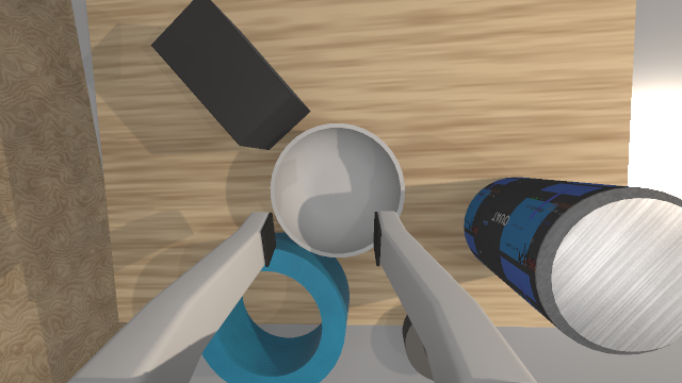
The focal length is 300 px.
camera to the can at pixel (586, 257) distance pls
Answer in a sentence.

Seen from the camera, the can at pixel (586, 257) lies at a depth of 128 mm.

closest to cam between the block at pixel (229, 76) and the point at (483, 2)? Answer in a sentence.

Comparing the block at pixel (229, 76) and the point at (483, 2), the smaller distance from the camera belongs to the block at pixel (229, 76).

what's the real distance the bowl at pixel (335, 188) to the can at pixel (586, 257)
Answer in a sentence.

Between the bowl at pixel (335, 188) and the can at pixel (586, 257), the distance is 159 mm.

